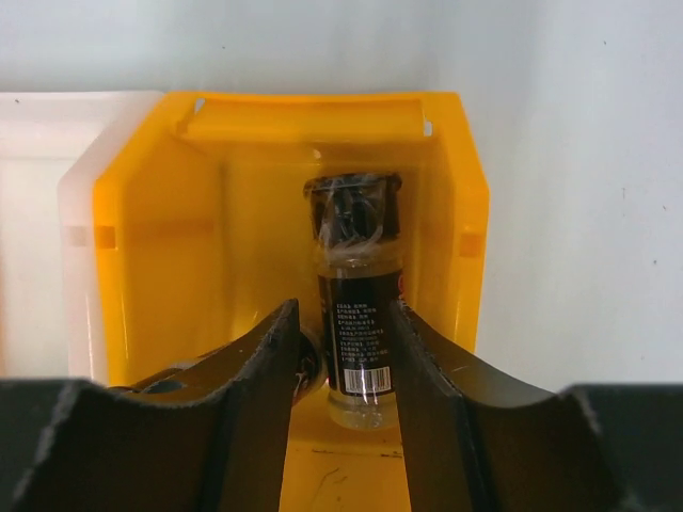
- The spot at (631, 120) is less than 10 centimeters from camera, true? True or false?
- false
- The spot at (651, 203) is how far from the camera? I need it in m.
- approx. 0.190 meters
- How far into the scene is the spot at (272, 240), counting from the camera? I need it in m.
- approx. 0.201 meters
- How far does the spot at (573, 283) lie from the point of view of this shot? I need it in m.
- approx. 0.198 meters
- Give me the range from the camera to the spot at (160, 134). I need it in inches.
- approx. 5.9 inches
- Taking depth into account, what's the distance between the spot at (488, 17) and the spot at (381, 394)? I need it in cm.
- approx. 17.0 centimeters
